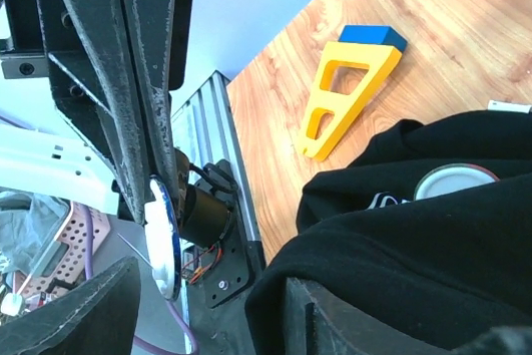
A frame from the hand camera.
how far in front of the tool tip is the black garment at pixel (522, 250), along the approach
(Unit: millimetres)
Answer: 34 millimetres
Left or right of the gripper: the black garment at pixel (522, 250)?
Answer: right
